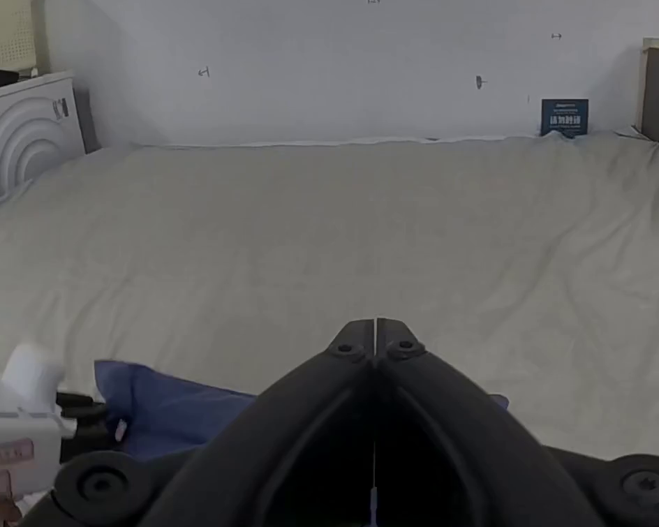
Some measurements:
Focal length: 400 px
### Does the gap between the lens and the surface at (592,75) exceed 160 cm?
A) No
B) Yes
A

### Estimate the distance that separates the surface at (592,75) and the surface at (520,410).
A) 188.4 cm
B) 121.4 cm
B

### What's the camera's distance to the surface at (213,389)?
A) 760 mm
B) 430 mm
B

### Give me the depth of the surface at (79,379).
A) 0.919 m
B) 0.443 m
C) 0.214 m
B

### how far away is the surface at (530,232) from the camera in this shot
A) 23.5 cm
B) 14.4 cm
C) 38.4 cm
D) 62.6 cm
D

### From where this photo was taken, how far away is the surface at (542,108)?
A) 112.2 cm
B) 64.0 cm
A

